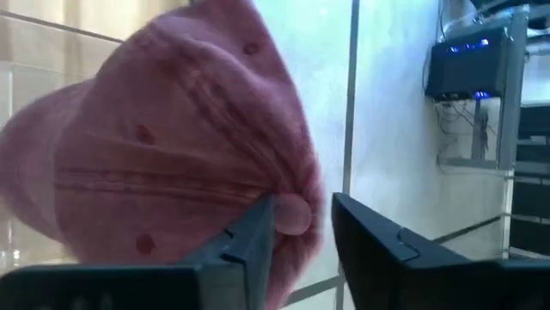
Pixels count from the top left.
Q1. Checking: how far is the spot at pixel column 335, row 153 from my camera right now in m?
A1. 1.73 meters

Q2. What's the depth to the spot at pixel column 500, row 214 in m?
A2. 3.99 meters

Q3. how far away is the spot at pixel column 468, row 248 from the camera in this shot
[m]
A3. 3.21 meters

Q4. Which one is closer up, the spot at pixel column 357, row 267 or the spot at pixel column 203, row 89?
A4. the spot at pixel column 357, row 267

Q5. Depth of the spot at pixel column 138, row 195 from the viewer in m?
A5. 0.11 meters

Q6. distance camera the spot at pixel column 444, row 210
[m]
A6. 2.83 meters

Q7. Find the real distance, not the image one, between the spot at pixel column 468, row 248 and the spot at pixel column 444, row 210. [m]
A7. 0.83 meters

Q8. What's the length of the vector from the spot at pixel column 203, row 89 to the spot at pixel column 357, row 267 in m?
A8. 0.08 meters

